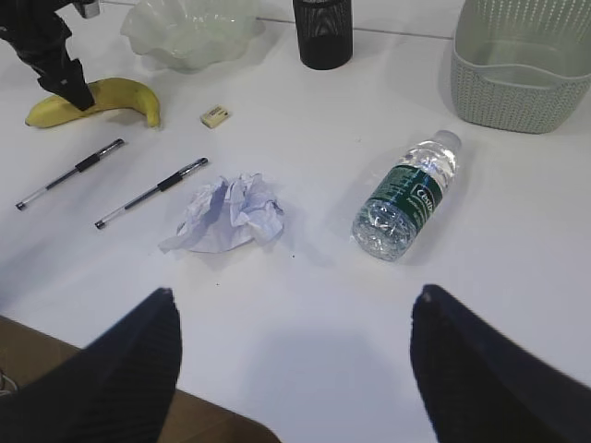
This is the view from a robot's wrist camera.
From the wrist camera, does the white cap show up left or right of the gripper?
right

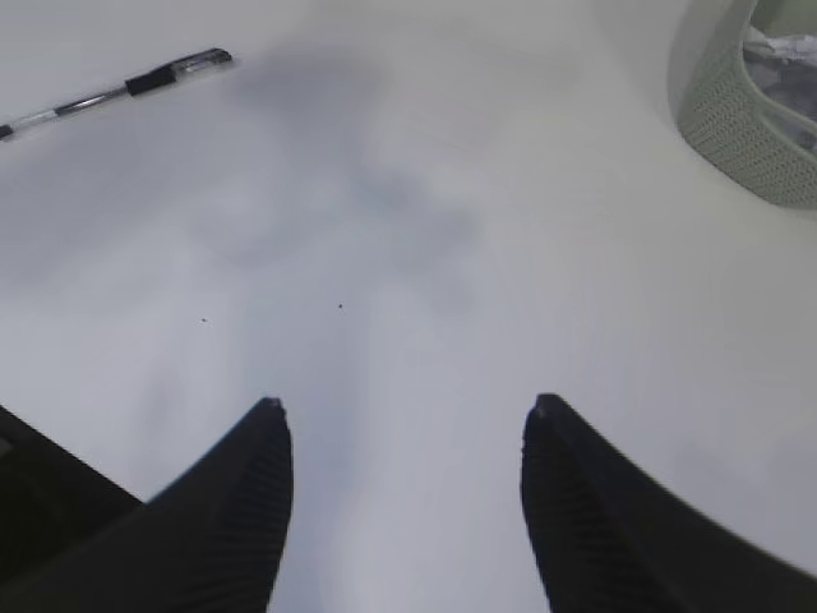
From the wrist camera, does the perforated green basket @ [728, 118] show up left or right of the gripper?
right

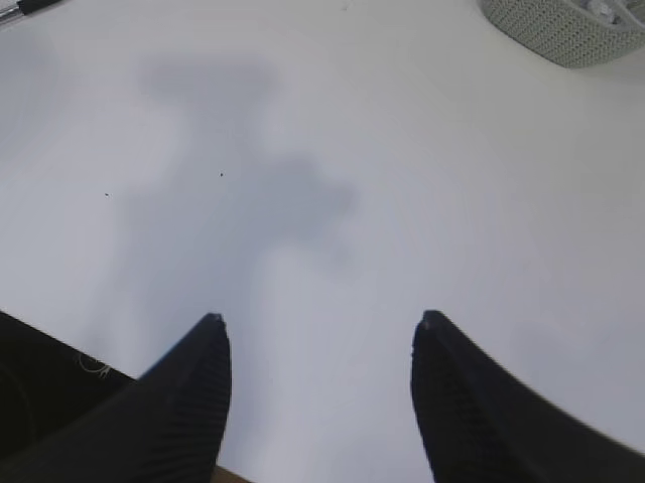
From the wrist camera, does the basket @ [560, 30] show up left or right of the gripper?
right

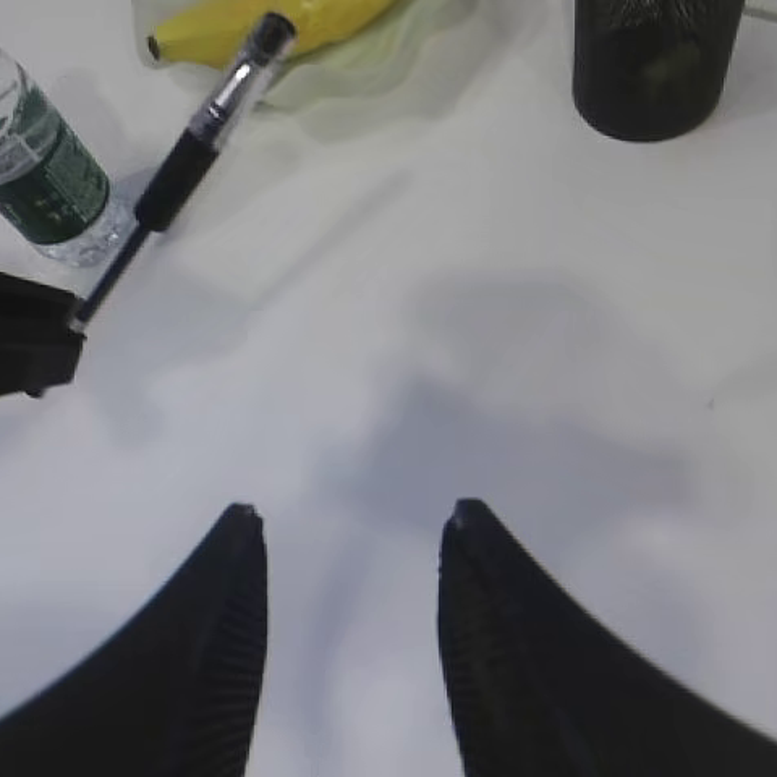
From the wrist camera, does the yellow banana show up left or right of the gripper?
left

